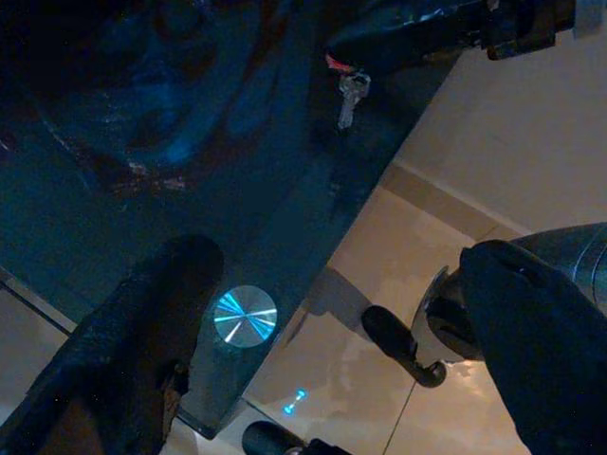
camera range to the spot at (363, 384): 71.9 cm
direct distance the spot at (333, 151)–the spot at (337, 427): 60.6 cm
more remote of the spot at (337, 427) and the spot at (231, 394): The spot at (337, 427)
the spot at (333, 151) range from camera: 23.9 cm
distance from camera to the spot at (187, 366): 8.1 cm
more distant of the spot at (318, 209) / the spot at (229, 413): The spot at (318, 209)
